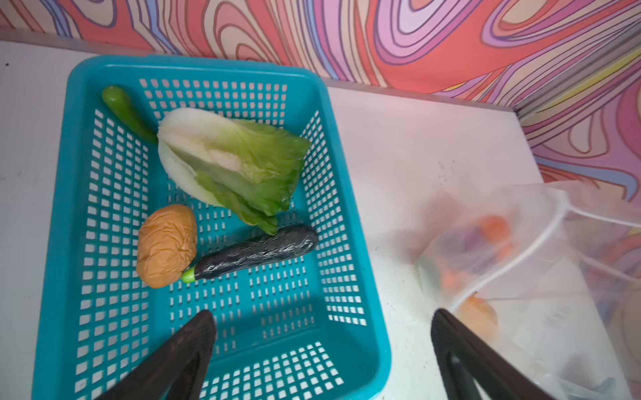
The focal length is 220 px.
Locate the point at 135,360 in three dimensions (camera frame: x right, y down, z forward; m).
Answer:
(-0.183, 0.150, 0.218)

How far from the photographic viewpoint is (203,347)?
87 mm

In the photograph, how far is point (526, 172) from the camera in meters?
0.53

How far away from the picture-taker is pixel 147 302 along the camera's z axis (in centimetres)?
24.8

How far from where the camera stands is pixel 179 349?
73 mm

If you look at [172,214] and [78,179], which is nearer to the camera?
[78,179]

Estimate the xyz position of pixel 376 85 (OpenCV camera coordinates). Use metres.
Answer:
(0.122, -0.234, 0.506)

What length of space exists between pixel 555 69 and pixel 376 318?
701 mm

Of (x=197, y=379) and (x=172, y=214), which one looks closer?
(x=197, y=379)

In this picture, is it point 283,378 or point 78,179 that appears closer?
point 78,179

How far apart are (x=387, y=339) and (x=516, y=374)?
181 mm

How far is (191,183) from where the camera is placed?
0.26 metres

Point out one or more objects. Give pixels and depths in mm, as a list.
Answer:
- tan potato (166, 246): 230 mm
- dark eggplant (256, 252): 275 mm
- teal basket (194, 69): 256 mm
- cabbage (229, 162): 237 mm

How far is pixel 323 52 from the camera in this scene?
0.42 meters

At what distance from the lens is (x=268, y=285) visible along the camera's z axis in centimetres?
29.9

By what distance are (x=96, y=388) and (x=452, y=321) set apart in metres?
0.27

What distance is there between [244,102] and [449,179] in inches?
15.95

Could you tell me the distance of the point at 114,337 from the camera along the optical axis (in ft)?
0.66
